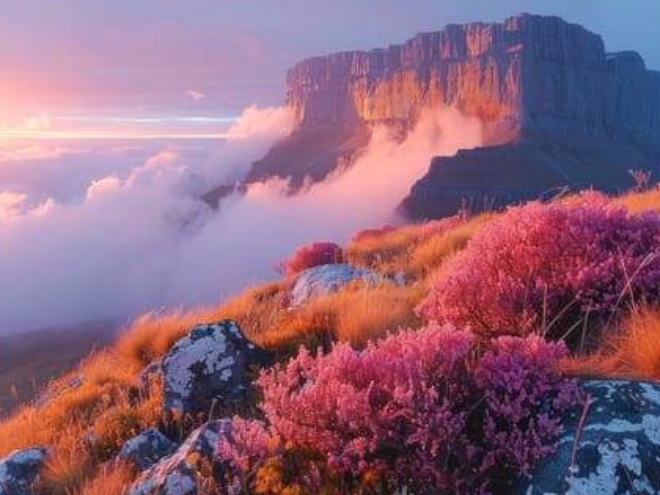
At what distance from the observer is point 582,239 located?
14.3 ft

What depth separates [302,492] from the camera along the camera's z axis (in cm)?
284

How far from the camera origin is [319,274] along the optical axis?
9783mm

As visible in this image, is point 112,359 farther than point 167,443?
Yes

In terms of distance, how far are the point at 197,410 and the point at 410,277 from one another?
497cm

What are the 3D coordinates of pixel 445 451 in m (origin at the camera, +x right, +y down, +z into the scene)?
(0.55, 0.98, 2.63)

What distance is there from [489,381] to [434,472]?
2.06 feet

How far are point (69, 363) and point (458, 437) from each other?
70.4 meters

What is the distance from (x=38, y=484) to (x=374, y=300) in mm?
3405

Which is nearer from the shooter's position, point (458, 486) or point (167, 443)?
point (458, 486)

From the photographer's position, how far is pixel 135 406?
582 centimetres

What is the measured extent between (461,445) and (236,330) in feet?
11.1

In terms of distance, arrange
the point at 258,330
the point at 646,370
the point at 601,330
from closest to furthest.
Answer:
1. the point at 646,370
2. the point at 601,330
3. the point at 258,330

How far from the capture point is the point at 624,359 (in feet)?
11.1

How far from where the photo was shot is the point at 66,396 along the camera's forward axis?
23.3 ft

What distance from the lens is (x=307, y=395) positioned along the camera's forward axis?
9.47 ft

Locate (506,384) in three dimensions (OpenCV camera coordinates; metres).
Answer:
(0.93, 0.72, 2.88)

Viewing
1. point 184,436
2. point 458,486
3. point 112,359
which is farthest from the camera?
point 112,359

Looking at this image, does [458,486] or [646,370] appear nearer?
[458,486]

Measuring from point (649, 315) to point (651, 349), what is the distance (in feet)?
1.09

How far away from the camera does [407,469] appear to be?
268 centimetres

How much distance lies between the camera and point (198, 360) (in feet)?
17.4

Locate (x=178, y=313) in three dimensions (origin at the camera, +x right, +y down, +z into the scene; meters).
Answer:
(-2.53, 1.11, 9.45)
